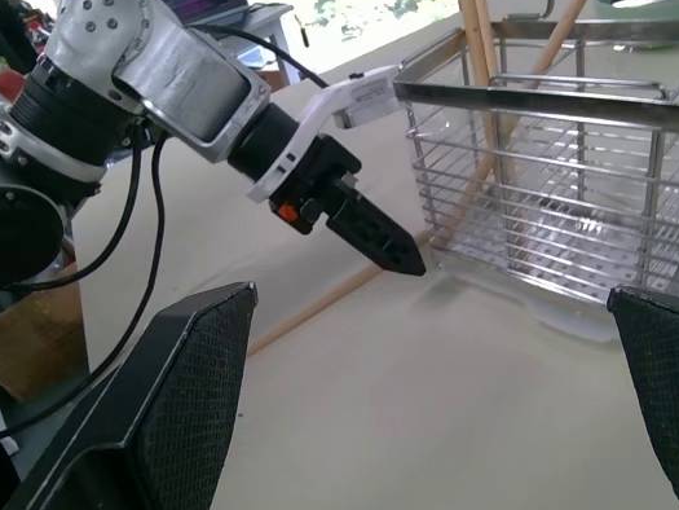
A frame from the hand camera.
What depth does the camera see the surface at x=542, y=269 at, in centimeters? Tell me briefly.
The depth of the surface at x=542, y=269 is 29.0 centimeters.
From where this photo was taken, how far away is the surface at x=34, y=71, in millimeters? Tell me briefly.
The depth of the surface at x=34, y=71 is 290 millimeters.
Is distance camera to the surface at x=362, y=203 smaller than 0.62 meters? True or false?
True
